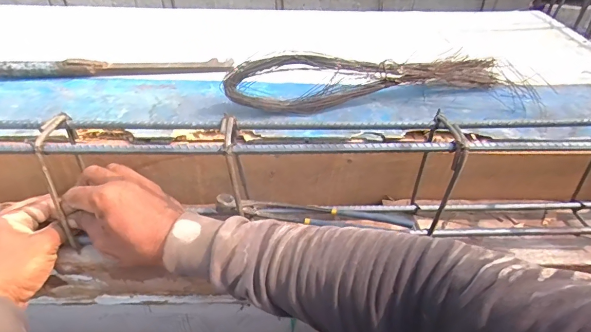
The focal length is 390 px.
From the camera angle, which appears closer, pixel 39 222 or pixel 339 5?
pixel 39 222

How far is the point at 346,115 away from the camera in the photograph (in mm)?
536

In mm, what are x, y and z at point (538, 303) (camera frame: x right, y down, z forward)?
(168, 95, 267)

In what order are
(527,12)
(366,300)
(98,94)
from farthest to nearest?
(527,12) → (98,94) → (366,300)

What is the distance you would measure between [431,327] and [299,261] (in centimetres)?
12.6

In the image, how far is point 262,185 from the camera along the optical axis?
0.543 metres

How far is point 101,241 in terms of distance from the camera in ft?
1.334

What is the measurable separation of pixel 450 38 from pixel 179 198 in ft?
2.400

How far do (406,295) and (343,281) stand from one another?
0.055 m

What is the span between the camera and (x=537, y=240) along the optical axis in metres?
0.498

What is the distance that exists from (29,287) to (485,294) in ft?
1.381

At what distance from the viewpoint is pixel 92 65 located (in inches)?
23.28

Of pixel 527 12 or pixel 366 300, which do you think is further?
pixel 527 12

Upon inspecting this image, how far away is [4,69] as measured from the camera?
573mm

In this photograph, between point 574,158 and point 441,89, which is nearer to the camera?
point 574,158

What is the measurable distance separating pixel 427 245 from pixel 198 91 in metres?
0.397

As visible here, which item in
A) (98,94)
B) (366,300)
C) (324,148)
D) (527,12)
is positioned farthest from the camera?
(527,12)

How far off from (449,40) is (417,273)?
749mm

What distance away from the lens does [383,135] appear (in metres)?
0.502

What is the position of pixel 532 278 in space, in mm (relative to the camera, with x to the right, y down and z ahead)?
(177, 84, 290)

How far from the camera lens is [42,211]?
44.0 cm

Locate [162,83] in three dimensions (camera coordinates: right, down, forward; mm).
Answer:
(-205, -128, 600)

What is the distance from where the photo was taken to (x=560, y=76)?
682 millimetres
